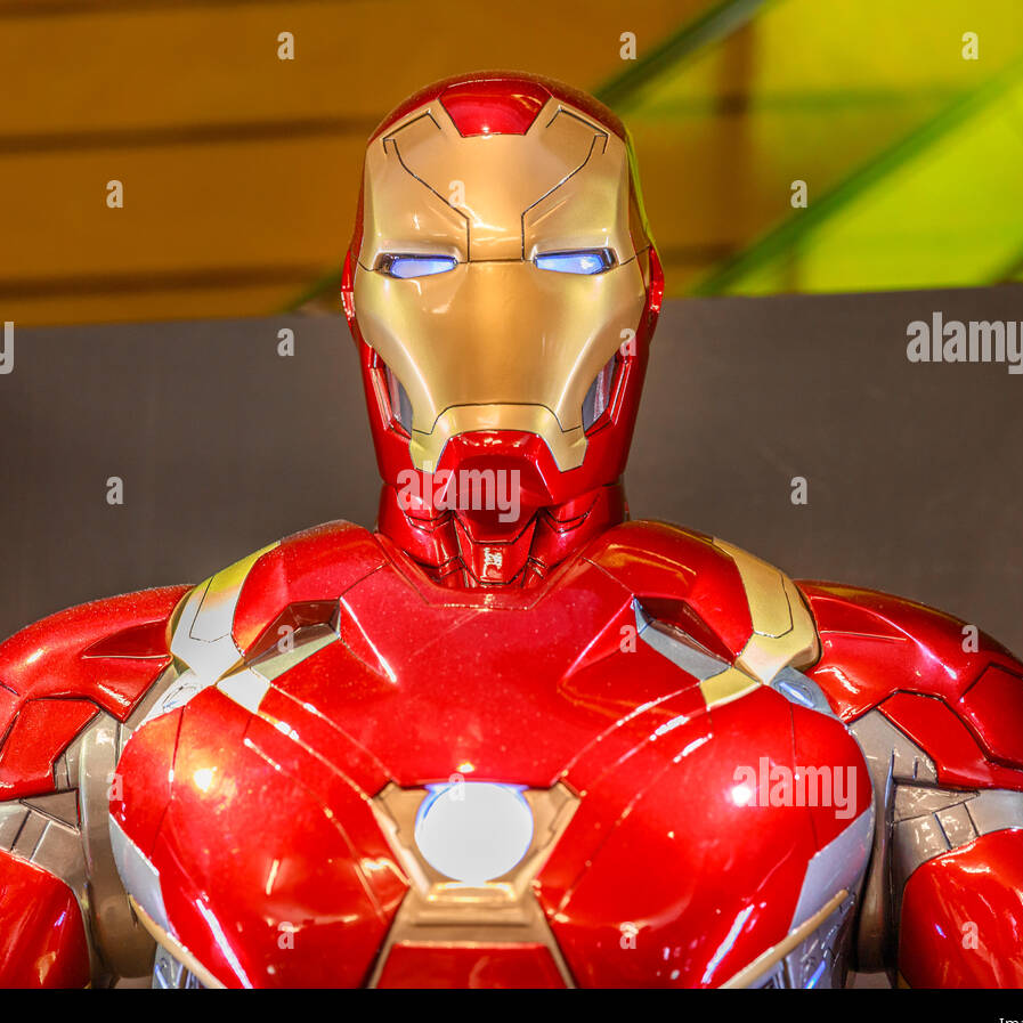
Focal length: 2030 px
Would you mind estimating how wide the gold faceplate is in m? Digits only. 0.20
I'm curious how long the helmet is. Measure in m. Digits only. 0.35
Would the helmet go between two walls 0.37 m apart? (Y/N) Y
